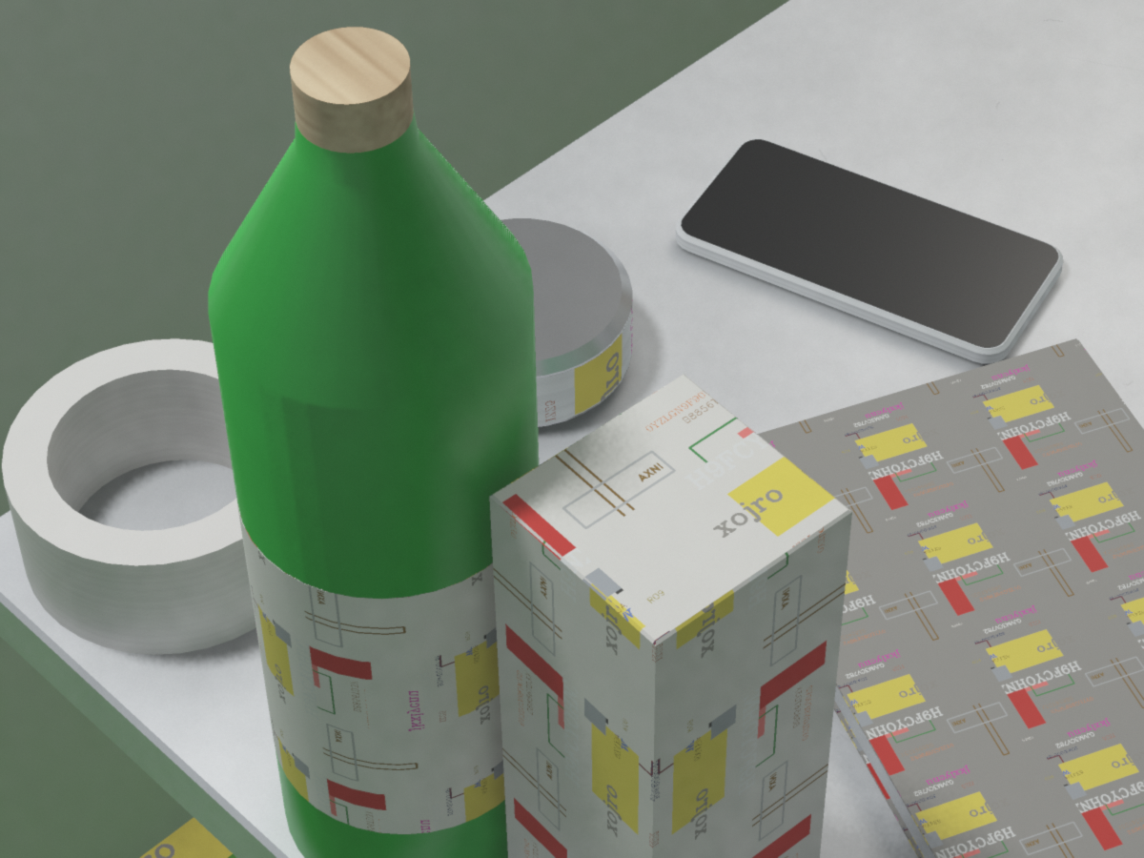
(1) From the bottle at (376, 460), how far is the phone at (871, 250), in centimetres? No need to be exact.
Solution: 40 cm.
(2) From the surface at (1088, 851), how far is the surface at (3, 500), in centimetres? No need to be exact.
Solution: 82 cm.
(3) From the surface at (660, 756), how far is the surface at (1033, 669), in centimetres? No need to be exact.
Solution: 22 cm.
